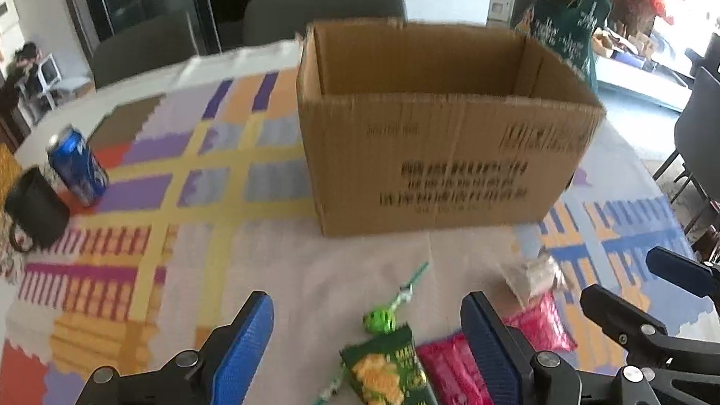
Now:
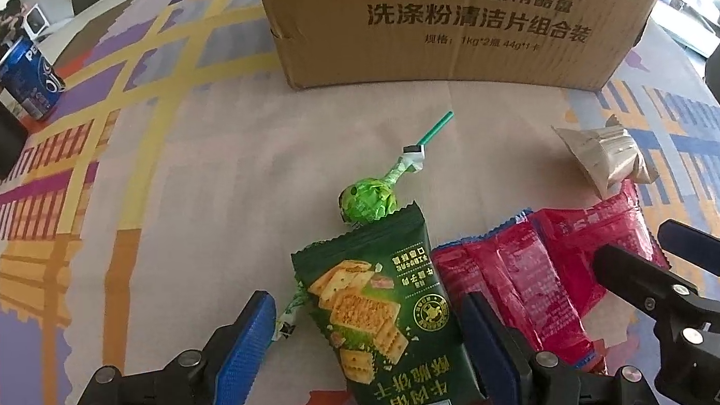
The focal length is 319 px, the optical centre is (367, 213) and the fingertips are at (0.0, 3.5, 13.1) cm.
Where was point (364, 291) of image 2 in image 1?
[381, 369]
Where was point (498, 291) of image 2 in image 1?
[454, 369]
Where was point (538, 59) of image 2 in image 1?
[491, 212]
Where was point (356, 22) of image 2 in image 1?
[372, 203]
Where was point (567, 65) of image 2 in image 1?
[514, 211]
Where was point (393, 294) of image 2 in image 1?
[395, 371]
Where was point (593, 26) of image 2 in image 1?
[530, 188]
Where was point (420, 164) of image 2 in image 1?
[409, 296]
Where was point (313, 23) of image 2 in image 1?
[344, 204]
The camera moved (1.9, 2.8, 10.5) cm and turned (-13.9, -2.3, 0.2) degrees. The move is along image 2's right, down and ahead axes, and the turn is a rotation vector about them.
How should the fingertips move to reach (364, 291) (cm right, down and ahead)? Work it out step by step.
Match in image 1: (381, 369)
Lens distortion: small
With the camera's turn undone = (381, 369) rotated by (13.9, 2.3, -0.2) degrees = (393, 282)
Disparity in x = 393 - 364 = 29 px
Pixels from centre = 393 - 367 = 26 px
Depth = (focal length * move right - pixels from centre * move ahead) / disparity = (319 * 1.9 - 26 * 10.5) / 29 = (606.1 - 273) / 29 = 333.1 / 29 = 11.5 cm
Right of the camera = (x - centre x) * depth / focal length = (364 - 367) * 11.5 / 319 = -0.1 cm
Down from the camera = (y - centre y) * depth / focal length = (291 - 213) * 11.5 / 319 = 2.8 cm
Offset = (right, down, depth) - fingertips = (-0.1, 2.8, 11.5) - (0.0, 3.5, 13.1) = (-0.1, -0.7, -1.6) cm
Between the fingers? yes
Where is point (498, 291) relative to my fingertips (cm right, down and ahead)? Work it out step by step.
Match in image 1: (454, 369)
Lens distortion: too large to triangulate
Depth: about 11.9 cm
Right of the camera: about 5.4 cm
Down from the camera: about 3.2 cm
Offset = (right, down, depth) - fingertips = (5.4, 3.2, 11.9) - (0.0, 3.5, 13.1) = (5.4, -0.3, -1.2) cm
Between the fingers? no
